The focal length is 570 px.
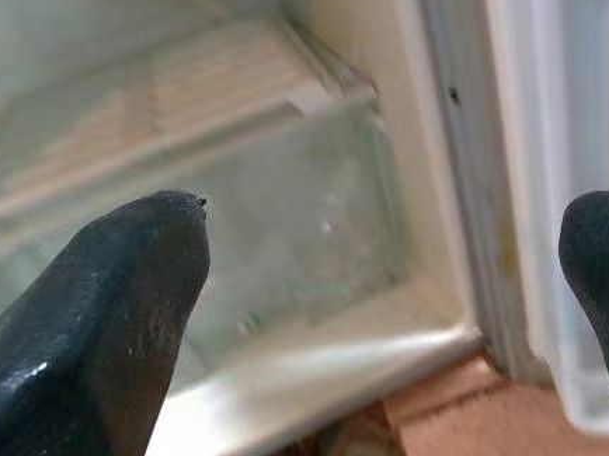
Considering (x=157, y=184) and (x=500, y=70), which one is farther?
(x=157, y=184)

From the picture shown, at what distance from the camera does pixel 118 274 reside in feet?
0.23

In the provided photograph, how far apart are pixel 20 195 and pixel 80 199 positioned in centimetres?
4.3

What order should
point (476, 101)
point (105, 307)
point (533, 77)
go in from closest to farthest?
point (105, 307), point (533, 77), point (476, 101)

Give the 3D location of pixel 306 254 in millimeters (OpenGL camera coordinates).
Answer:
(3, -25, -537)

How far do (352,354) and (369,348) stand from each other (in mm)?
16

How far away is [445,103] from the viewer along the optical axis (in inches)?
14.09

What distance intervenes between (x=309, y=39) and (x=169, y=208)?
465 mm

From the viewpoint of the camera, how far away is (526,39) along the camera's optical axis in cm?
23.1

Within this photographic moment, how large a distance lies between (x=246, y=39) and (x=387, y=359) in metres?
0.34

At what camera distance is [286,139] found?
0.46m

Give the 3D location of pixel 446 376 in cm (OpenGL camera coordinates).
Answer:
(13.5, -14.0, -54.0)

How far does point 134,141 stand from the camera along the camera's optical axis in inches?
17.81

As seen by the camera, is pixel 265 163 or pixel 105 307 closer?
pixel 105 307

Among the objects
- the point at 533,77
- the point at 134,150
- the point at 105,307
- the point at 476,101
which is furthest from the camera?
the point at 134,150

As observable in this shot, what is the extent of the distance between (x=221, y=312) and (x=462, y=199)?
0.832 ft

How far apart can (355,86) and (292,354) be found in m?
0.26

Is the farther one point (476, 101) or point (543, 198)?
point (476, 101)

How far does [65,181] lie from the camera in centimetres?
43.7

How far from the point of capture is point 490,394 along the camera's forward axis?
518 millimetres

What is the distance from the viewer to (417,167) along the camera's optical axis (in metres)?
0.45

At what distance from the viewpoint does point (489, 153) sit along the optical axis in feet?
1.15

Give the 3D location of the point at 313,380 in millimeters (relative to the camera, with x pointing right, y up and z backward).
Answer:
(9, -139, -531)
